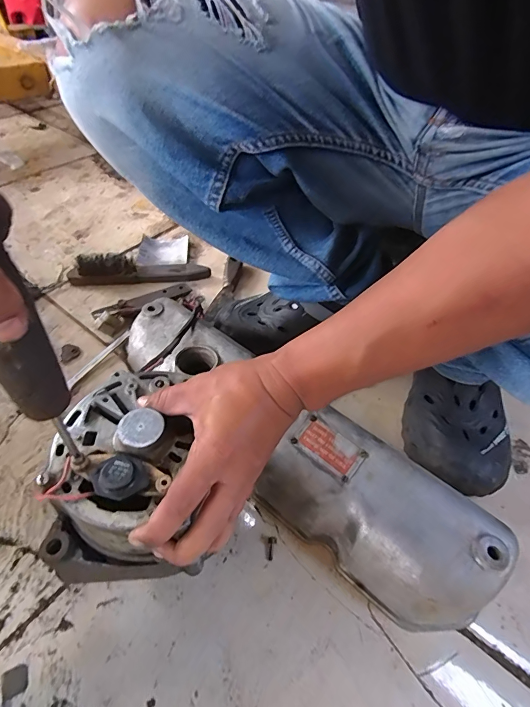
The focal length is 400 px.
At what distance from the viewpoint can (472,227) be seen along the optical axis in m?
0.224

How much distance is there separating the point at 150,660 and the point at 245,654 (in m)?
0.079

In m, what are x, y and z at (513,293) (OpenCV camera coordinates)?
(0.128, -0.031, 0.206)

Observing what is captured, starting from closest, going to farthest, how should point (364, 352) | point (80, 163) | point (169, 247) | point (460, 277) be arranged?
point (460, 277)
point (364, 352)
point (169, 247)
point (80, 163)

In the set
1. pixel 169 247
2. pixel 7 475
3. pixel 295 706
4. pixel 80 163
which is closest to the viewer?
pixel 295 706

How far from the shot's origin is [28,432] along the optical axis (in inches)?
18.67

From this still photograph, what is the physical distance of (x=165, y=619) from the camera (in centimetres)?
35.7

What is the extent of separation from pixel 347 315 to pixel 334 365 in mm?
35

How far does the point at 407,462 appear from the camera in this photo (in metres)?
0.386

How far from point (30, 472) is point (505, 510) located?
20.80 inches

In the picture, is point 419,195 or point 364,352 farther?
point 419,195

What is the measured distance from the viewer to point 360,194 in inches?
15.95

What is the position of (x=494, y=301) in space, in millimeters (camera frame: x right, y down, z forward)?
(122, -28, 212)

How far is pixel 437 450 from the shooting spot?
0.442 metres

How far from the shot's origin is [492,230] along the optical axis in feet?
0.705

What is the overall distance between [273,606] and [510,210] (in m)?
0.368

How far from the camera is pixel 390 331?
0.790 feet

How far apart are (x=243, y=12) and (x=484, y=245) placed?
25.4 centimetres

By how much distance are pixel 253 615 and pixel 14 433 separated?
0.341 m

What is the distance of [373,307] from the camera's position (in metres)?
0.252

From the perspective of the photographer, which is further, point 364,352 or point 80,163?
point 80,163

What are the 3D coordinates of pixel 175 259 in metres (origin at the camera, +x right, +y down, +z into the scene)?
(-0.164, -0.174, 0.721)

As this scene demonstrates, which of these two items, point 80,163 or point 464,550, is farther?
point 80,163
